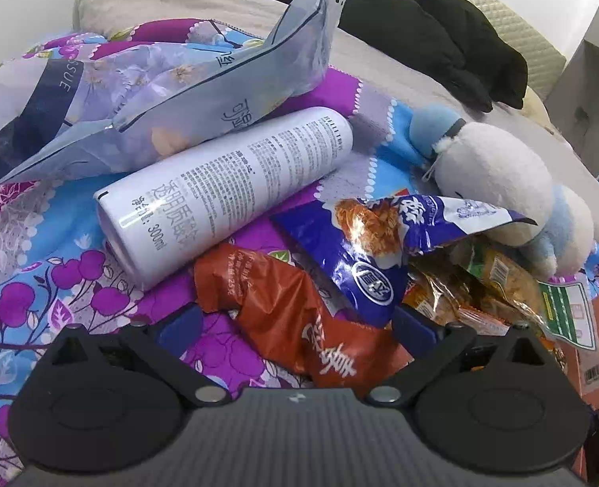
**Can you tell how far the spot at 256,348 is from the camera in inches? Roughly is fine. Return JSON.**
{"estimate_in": 6}

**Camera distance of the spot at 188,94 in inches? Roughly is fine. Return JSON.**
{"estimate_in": 5}

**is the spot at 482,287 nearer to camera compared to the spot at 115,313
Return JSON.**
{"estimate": false}

